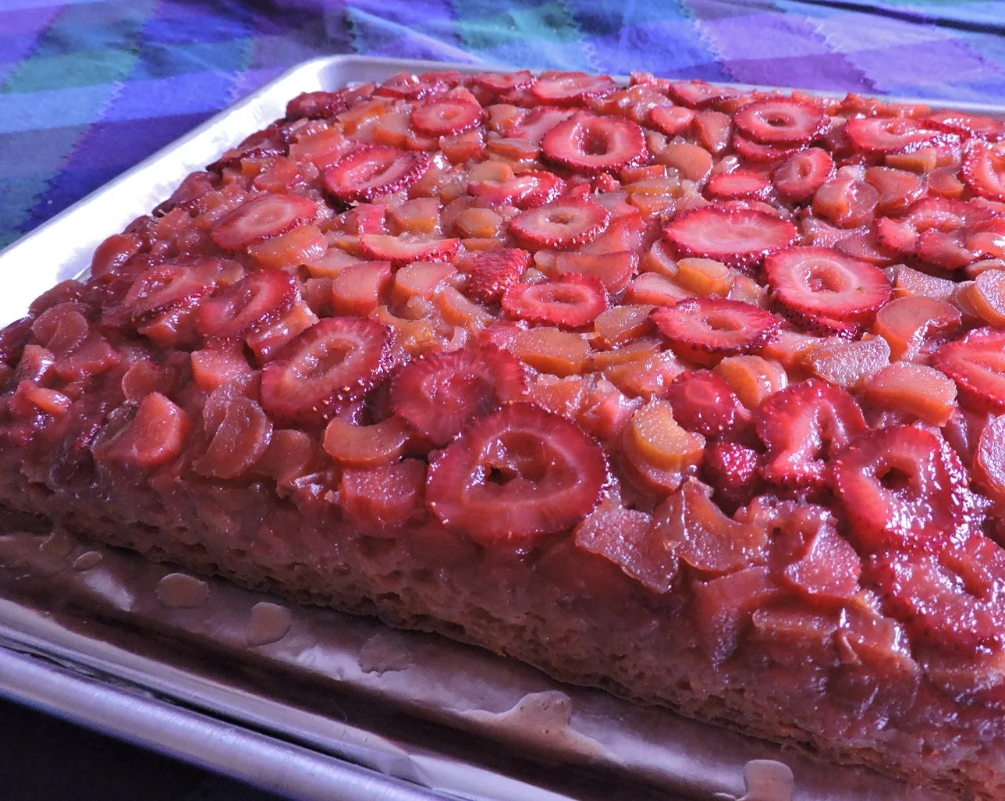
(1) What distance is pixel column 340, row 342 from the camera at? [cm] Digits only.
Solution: 26.4
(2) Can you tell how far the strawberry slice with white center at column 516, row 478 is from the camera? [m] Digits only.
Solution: 0.236
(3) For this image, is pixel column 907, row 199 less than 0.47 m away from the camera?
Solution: Yes
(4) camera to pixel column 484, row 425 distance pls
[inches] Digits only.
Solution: 9.4
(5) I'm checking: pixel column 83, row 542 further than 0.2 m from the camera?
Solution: Yes
